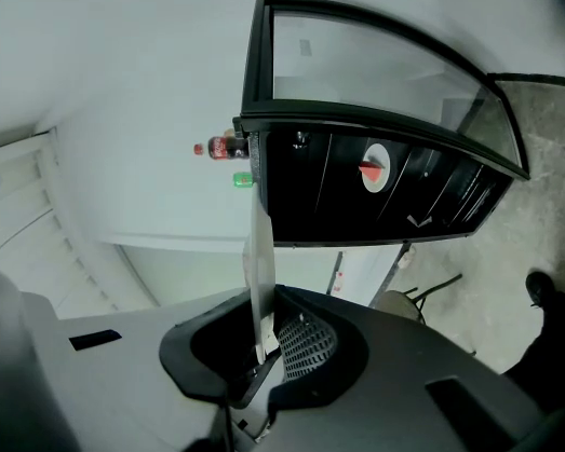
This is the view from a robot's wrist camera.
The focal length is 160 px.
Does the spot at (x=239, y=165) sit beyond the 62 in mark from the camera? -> No.
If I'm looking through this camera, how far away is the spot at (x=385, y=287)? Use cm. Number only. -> 131.2
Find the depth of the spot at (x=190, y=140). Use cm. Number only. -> 61.1
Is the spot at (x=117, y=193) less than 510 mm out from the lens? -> No.
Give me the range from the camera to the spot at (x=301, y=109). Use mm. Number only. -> 177
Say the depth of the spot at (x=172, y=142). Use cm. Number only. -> 60.6
